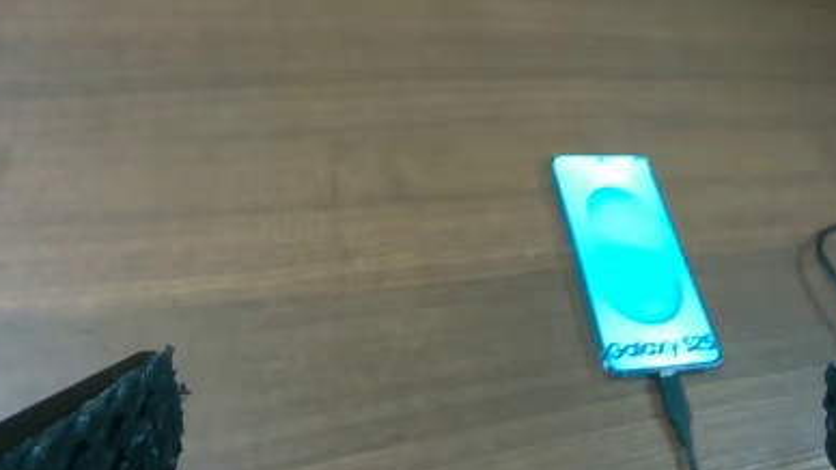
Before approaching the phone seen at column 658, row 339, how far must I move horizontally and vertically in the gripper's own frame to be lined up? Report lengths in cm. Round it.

8cm to the right; 19cm down

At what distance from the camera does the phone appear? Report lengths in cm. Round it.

about 38cm

